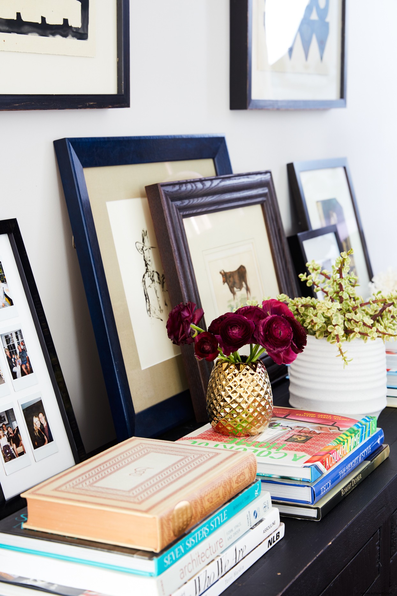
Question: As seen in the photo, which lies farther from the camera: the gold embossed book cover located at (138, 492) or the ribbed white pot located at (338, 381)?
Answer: The ribbed white pot.

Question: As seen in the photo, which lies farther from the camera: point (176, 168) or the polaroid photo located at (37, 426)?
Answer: Point (176, 168).

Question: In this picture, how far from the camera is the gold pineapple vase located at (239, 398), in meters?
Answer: The gold pineapple vase located at (239, 398) sits about 1.248m away.

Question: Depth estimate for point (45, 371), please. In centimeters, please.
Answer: Its depth is about 123.2cm.

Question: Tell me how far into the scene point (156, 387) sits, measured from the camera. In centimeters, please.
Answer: I'd say 138.9cm.

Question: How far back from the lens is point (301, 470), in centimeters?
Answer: I'd say 114.2cm.

